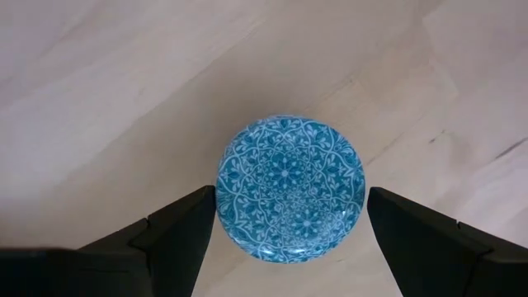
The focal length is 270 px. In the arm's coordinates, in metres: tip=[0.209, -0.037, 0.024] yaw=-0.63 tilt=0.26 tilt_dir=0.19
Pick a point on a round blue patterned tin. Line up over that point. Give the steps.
Round blue patterned tin: at (290, 181)
Going straight down, the gripper lands at: (291, 197)
Offset right in the picture ~ 0.000 m
Offset up in the picture ~ 0.007 m
Picture right, in the arm's axes = (cos(yaw), sin(yaw)) = (cos(-0.63), sin(-0.63)) = (0.808, -0.589)
Picture up, in the arm's axes = (-sin(yaw), cos(yaw)) = (0.589, 0.808)
Move = offset right * picture right + offset up * picture up = 0.000 * (0.808, -0.589) + 0.007 * (0.589, 0.808) = (0.004, 0.006) m
New position = tip + move = (0.209, -0.037) + (0.004, 0.006) = (0.213, -0.031) m
Length of the move = sqrt(0.004**2 + 0.006**2) = 0.007 m
Lined up already (within 0.02 m)? 0.007 < 0.02, so yes
